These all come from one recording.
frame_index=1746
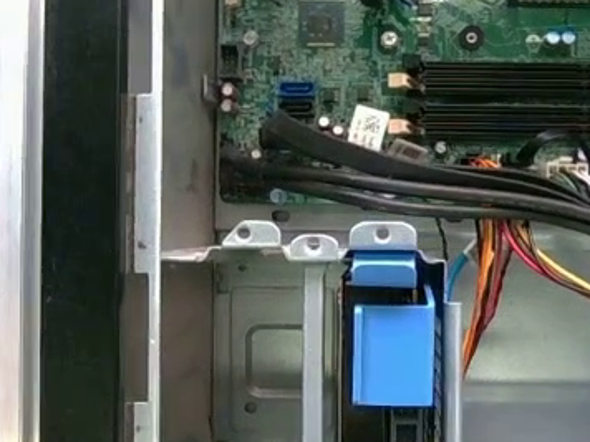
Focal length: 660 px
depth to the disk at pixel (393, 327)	6.6in
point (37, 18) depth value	13.8in
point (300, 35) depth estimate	12.5in
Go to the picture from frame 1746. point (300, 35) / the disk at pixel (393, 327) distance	7.5in
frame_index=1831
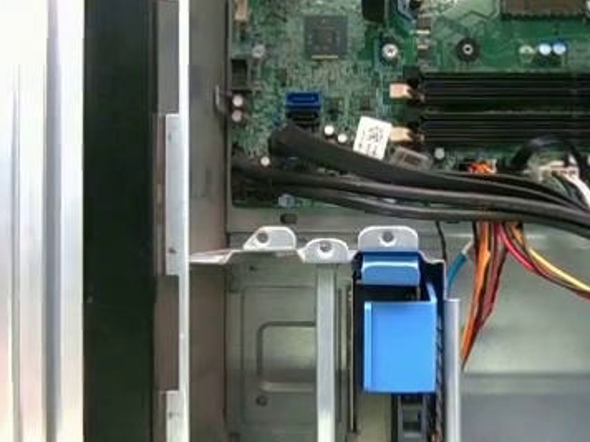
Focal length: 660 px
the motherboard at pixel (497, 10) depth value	12.7in
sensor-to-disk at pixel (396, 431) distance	7.6in
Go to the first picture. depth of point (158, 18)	6.6in
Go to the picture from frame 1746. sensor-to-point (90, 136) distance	6.4in
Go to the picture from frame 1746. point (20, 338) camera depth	13.6in
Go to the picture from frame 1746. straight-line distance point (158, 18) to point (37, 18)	8.3in
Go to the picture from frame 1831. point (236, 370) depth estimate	13.7in
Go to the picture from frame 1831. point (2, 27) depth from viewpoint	14.6in
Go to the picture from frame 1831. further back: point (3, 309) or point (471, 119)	Point (3, 309)
